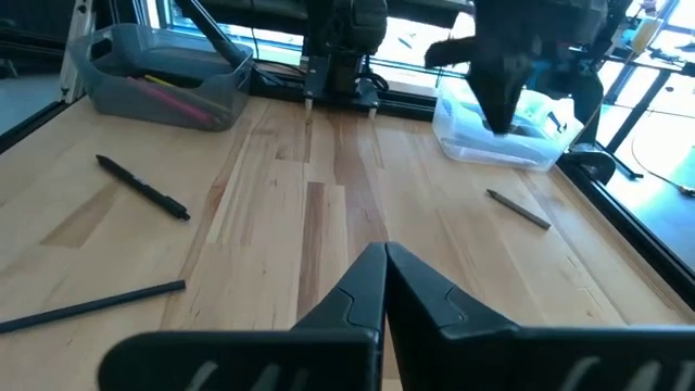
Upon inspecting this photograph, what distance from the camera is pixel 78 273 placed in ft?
0.88

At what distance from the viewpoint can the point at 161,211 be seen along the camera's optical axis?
337 mm

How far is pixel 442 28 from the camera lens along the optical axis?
94.7 cm

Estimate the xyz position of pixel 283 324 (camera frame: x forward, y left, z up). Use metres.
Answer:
(0.269, 0.054, -0.098)

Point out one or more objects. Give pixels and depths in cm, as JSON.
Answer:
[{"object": "black pen", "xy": [143, 188], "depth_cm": 34.7}]

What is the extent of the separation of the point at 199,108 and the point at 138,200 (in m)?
0.15

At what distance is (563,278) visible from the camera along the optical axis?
0.37 meters

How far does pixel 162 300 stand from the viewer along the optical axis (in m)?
0.27

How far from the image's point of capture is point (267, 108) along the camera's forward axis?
0.55 metres

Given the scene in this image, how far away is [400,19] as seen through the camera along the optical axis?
92.4 cm

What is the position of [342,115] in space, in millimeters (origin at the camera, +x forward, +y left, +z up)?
(579, 18, 132)

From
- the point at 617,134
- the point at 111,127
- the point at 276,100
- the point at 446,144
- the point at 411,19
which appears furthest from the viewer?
the point at 617,134

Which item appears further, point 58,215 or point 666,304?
point 666,304

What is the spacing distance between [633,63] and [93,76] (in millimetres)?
2943

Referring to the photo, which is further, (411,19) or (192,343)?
(411,19)

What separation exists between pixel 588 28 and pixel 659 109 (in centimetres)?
405.2

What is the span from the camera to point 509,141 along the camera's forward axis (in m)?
0.51

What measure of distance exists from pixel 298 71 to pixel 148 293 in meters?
0.50
